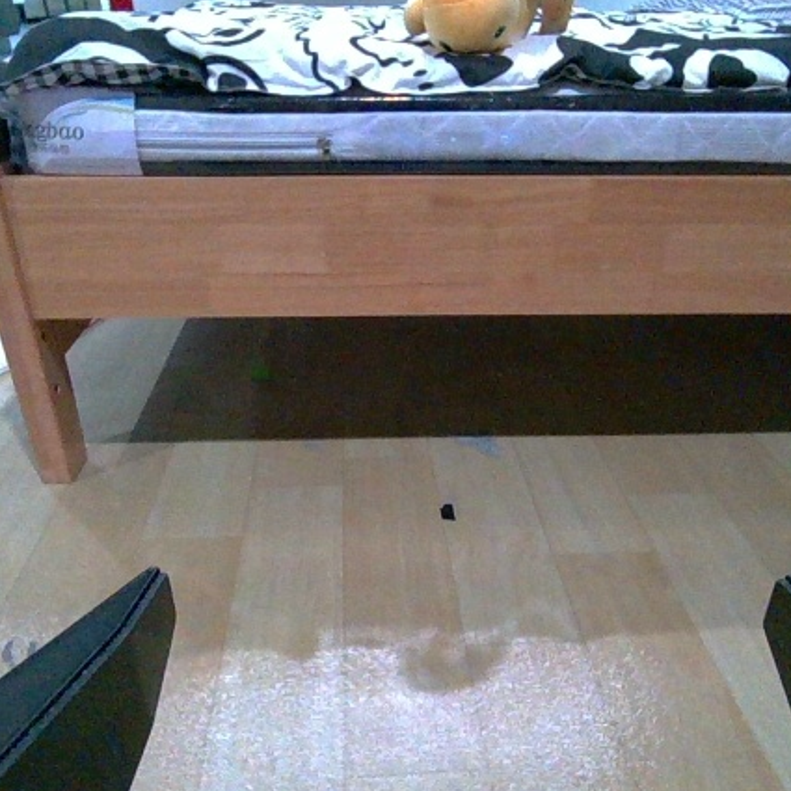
Operator: Tap the plush toy on its side farthest from the white tag seen at <79, 129>. Does it scoot right or left as the camera sees it?
Robot: Left.
Operator: If the camera wanted to lean toward the white tag seen at <79, 129>, which way would it lean, left or right?
Robot: Left.
